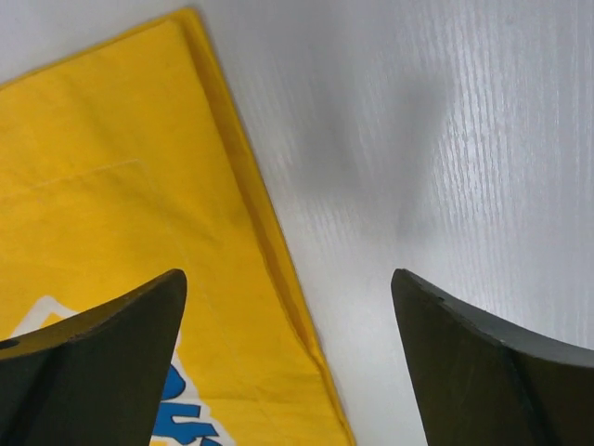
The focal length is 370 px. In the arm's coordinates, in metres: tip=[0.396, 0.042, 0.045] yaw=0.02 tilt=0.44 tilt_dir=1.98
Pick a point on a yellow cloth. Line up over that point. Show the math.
Yellow cloth: at (131, 181)
Spot straight below the gripper: (298, 244)
Offset right in the picture ≈ -0.077 m
Offset up in the picture ≈ 0.027 m
Picture right, in the arm's axes = (cos(yaw), sin(yaw)) = (cos(0.02), sin(0.02)) = (1.000, 0.020)
Picture up, in the arm's axes = (-sin(yaw), cos(yaw)) = (-0.020, 1.000)
Move = offset right × picture right + offset up × picture up = -0.077 × (1.000, 0.020) + 0.027 × (-0.020, 1.000) = (-0.078, 0.025) m
New position = tip + move = (0.396, 0.042) + (-0.078, 0.025) = (0.318, 0.067) m
Distance to move = √((-0.078)² + 0.025²) = 0.082 m
Lined up before the move (within 0.02 m)? 0.082 ≥ 0.02, so no
